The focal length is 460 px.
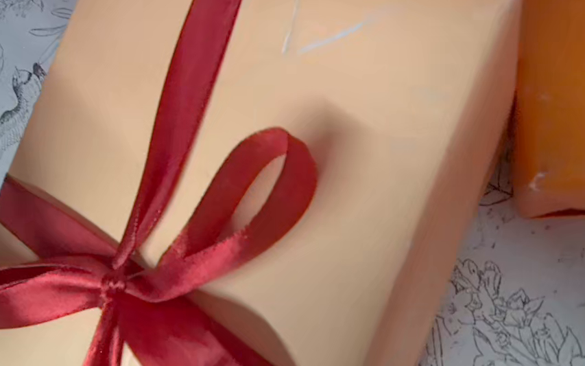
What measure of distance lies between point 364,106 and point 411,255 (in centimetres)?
3.9

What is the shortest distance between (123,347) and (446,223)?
107 mm

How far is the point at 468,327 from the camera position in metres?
0.23

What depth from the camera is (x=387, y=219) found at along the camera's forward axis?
0.392 ft

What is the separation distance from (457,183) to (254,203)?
57mm

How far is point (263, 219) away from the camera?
4.75 inches

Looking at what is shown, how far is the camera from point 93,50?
18.0cm

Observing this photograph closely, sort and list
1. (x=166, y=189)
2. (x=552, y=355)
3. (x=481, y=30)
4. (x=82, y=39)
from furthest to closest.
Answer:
(x=552, y=355) > (x=82, y=39) > (x=166, y=189) > (x=481, y=30)

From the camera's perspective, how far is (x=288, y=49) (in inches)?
5.55

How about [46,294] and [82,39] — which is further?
[82,39]

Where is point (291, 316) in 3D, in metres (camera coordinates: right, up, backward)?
(-0.001, -0.033, -0.124)

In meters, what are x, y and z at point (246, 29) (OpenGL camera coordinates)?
(-0.016, 0.046, -0.149)

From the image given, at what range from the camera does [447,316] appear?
23.6 centimetres

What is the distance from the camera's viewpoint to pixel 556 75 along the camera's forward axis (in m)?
0.17

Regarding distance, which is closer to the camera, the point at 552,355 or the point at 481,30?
the point at 481,30

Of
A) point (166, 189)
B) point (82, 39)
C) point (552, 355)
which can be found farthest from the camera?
point (552, 355)

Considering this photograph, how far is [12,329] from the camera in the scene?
164mm

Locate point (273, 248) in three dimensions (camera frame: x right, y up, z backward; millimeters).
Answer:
(-6, -17, -130)

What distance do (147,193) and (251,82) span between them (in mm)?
48

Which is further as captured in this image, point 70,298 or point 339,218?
point 70,298

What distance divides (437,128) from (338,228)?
35mm

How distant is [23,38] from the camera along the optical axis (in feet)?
1.36

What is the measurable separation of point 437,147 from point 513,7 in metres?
0.04
